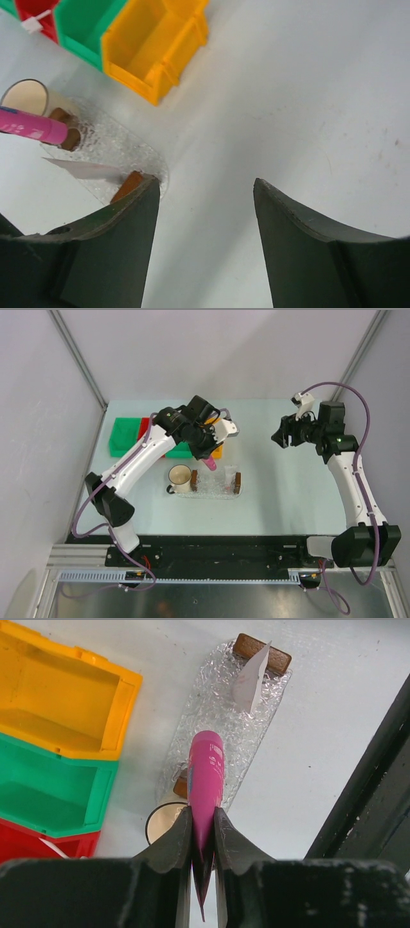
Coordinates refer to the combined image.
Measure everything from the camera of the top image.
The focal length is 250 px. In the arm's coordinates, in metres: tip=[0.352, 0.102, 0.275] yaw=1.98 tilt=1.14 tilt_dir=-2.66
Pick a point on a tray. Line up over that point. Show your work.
Tray: at (109, 144)
Spot straight below the gripper: (232, 204)
Offset right in the picture ≈ -0.218 m
Offset up in the picture ≈ 0.109 m
Picture right, in the arm's axes = (cos(yaw), sin(yaw)) = (cos(1.98), sin(1.98)) = (-0.398, 0.917)
Picture up, in the arm's axes = (-sin(yaw), cos(yaw)) = (-0.917, -0.398)
Move = offset right × picture right + offset up × picture up = -0.218 × (-0.398, 0.917) + 0.109 × (-0.917, -0.398) = (-0.013, -0.243) m
Goal = tip + move = (0.352, 0.102) + (-0.013, -0.243) = (0.339, -0.141) m
Distance to move = √((-0.013)² + (-0.243)²) = 0.243 m
Lined up before moving (within 0.02 m)? 0.243 ≥ 0.02, so no
